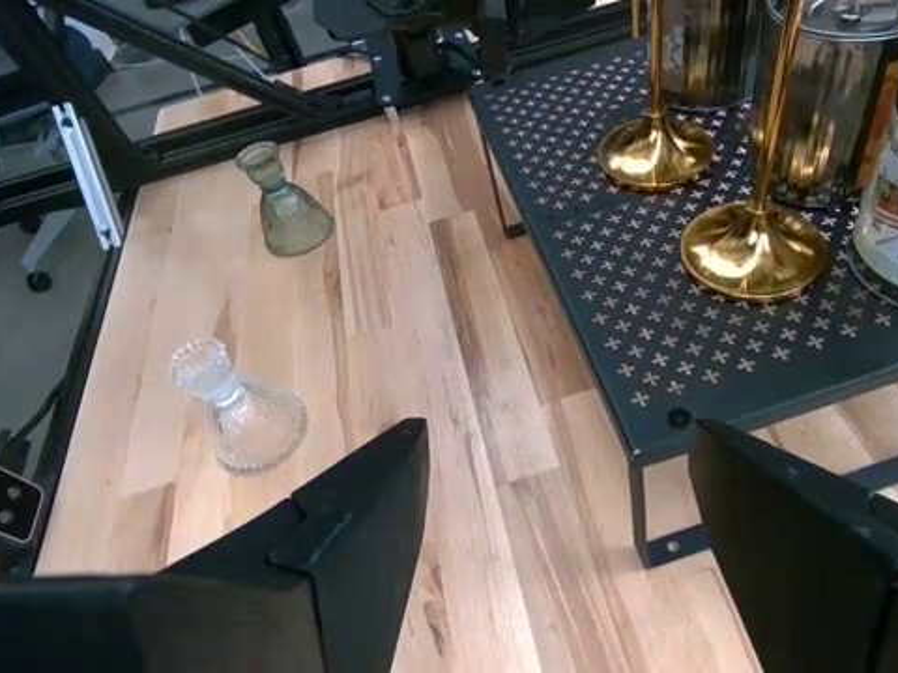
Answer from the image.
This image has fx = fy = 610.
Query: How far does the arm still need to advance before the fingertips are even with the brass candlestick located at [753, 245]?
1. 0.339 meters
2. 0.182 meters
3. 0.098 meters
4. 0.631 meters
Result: 2. 0.182 meters
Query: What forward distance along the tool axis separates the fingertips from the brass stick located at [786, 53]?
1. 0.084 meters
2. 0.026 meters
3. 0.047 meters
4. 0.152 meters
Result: 4. 0.152 meters
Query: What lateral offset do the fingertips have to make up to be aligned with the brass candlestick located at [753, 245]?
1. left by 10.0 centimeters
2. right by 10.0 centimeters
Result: 2. right by 10.0 centimeters
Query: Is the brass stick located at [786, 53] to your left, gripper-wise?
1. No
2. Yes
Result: 1. No
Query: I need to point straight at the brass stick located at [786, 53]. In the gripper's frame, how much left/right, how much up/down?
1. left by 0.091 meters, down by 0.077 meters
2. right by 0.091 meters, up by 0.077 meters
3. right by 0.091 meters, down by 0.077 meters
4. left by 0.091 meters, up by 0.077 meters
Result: 2. right by 0.091 meters, up by 0.077 meters
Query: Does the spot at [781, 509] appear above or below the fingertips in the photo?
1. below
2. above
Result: 1. below
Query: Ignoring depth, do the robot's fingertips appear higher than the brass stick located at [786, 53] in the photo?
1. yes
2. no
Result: 2. no
